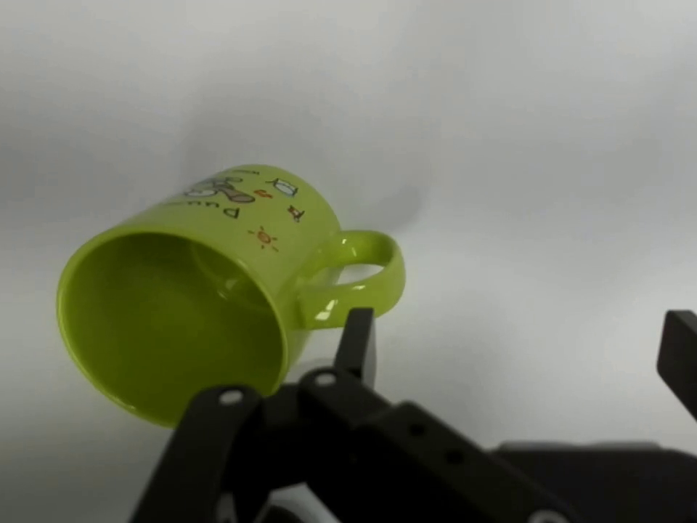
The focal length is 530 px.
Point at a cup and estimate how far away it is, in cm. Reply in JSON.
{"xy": [172, 327], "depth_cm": 24.9}
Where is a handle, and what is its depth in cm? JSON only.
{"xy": [390, 280], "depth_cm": 20.9}
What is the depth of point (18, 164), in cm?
27.0
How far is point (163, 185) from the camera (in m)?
0.269
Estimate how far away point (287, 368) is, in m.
0.196
